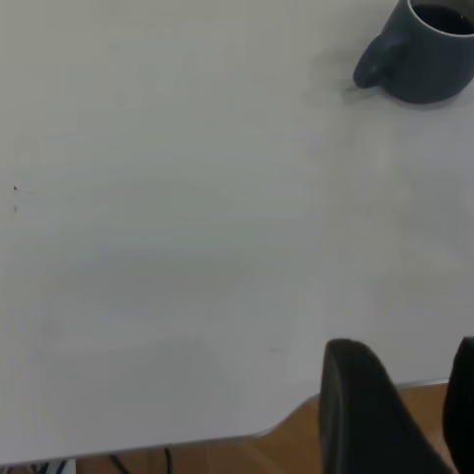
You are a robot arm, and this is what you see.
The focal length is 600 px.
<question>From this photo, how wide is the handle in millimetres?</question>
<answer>Roughly 27 mm.</answer>
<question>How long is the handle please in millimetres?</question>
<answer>Roughly 60 mm.</answer>
